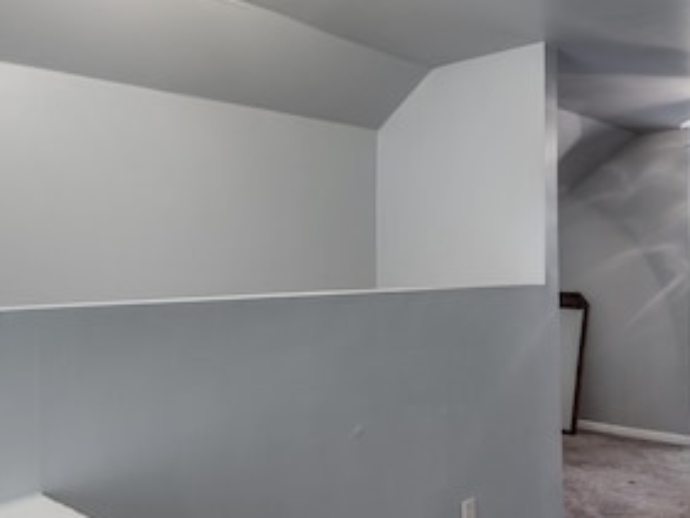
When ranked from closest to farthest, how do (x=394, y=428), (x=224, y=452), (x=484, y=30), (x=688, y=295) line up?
(x=224, y=452)
(x=394, y=428)
(x=484, y=30)
(x=688, y=295)

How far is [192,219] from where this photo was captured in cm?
317

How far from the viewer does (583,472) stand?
4478 mm

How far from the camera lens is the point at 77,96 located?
9.28 feet

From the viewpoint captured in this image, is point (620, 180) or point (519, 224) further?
point (620, 180)

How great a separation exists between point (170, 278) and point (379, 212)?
124 centimetres

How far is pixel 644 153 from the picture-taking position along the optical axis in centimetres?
524

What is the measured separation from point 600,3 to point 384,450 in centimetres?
184

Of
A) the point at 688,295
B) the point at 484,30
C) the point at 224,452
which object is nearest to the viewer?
the point at 224,452

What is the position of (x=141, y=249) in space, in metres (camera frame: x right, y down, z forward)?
(-0.83, -0.04, 3.00)

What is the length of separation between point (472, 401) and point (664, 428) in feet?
10.1

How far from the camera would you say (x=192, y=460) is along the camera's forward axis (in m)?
1.91

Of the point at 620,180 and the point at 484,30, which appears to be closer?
the point at 484,30

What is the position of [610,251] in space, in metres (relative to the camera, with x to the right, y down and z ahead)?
(2.08, -0.06, 5.46)

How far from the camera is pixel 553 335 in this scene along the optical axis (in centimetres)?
318

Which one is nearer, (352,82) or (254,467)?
(254,467)

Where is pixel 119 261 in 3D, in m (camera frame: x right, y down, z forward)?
(-0.90, 0.01, 2.93)

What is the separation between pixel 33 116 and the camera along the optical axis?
8.89 feet

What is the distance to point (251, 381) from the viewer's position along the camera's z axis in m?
2.04

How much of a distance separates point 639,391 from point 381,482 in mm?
3560

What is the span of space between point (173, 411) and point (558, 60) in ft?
8.19

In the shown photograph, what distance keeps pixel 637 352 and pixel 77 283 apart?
4.13 metres

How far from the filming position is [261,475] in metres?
2.07
